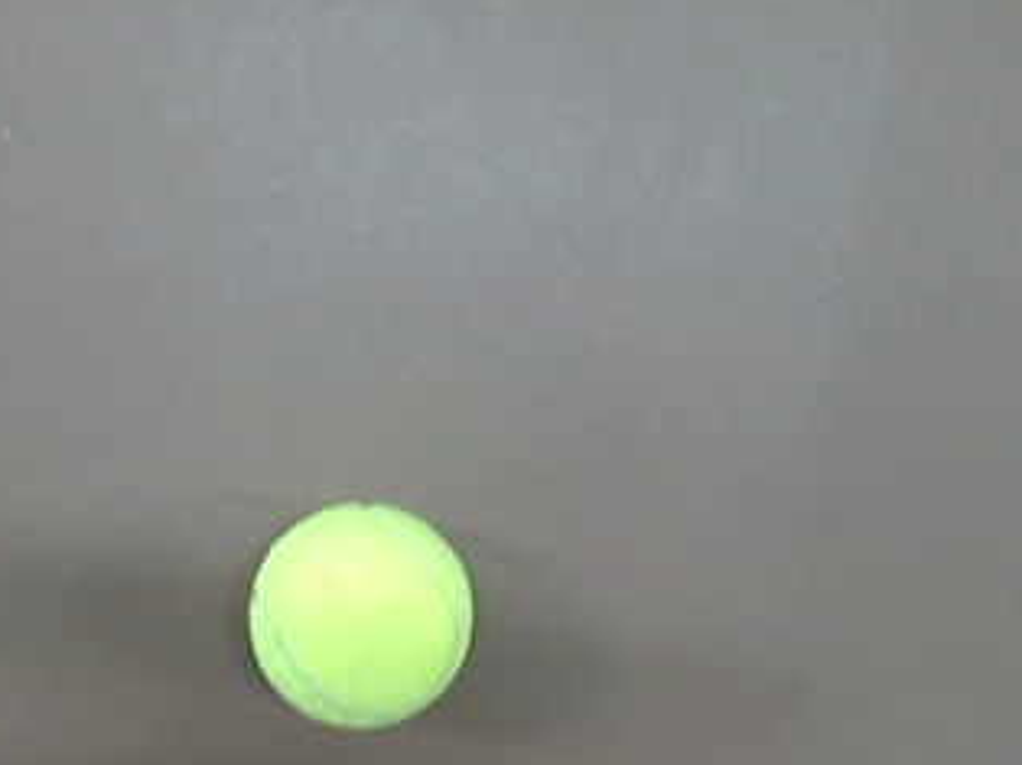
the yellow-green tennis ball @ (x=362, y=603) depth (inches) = 14
